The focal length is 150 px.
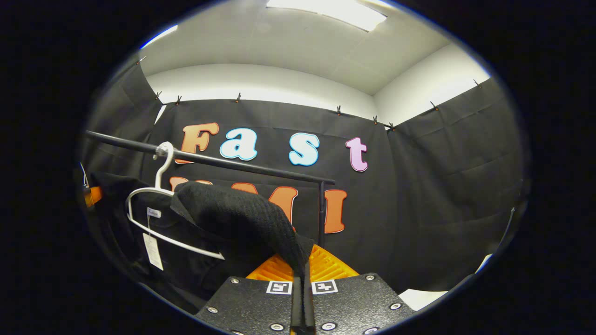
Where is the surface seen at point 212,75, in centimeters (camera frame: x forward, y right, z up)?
(121.5, -105.5, 132.2)

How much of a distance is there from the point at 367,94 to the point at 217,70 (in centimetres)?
248.1

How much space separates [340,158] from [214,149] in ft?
2.703

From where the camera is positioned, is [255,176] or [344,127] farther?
[344,127]

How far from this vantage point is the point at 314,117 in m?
1.048

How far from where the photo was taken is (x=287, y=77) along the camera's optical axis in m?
1.749

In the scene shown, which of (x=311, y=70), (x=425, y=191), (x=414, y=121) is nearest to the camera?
(x=425, y=191)

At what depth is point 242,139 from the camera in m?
0.878

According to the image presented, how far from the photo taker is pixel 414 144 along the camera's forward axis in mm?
962

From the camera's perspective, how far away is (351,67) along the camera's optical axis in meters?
1.751

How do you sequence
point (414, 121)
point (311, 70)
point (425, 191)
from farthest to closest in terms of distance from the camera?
point (311, 70)
point (414, 121)
point (425, 191)

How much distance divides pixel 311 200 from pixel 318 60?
230.9 cm

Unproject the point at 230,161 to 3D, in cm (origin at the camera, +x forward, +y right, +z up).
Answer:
(28.0, -13.9, 2.2)

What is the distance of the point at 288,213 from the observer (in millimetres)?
801

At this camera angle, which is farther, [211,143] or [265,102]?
[265,102]

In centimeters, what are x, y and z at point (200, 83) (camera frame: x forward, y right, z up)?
(114.3, -113.3, 114.1)

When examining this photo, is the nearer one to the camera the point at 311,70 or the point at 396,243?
the point at 396,243

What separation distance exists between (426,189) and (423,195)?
0.050 metres

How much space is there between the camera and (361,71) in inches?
71.07

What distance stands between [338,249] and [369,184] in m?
0.538

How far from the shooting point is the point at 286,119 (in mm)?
989

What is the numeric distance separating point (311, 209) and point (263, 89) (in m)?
1.687

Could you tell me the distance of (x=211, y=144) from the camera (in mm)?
823
